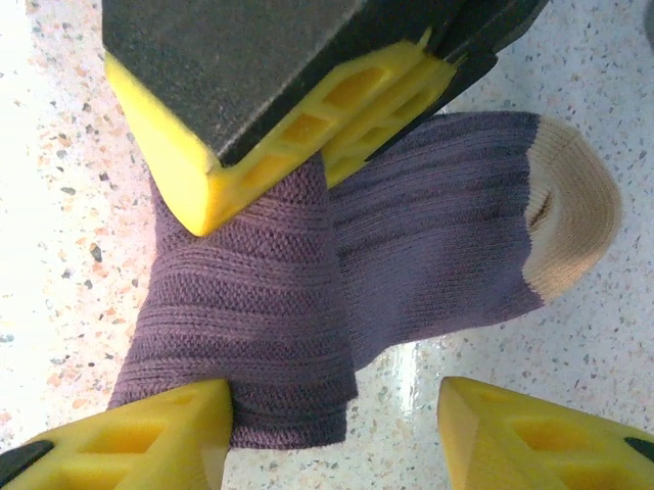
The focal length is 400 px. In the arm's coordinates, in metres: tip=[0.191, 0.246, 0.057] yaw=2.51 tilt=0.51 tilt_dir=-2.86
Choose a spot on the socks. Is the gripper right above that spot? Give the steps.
Socks: pixel (255, 296)
Spot straight below the gripper: (331, 393)
Error right in the picture: about -0.018 m
Error up in the picture: about 0.025 m
Picture right, in the arm's axes = (cos(yaw), sin(yaw)) = (cos(2.51), sin(2.51)) = (-0.807, 0.590)
Picture up, in the arm's axes = (-sin(yaw), cos(yaw)) = (-0.590, -0.807)
Move = error right * picture right + error up * picture up = -0.018 * (-0.807, 0.590) + 0.025 * (-0.590, -0.807) = (0.000, -0.031) m
Target = tip + move = (0.191, 0.246) + (0.000, -0.031) = (0.191, 0.215) m
Distance to move = sqrt(0.000^2 + (-0.031)^2) = 0.031 m
Lined up (within 0.02 m)? 0.031 >= 0.02, so no
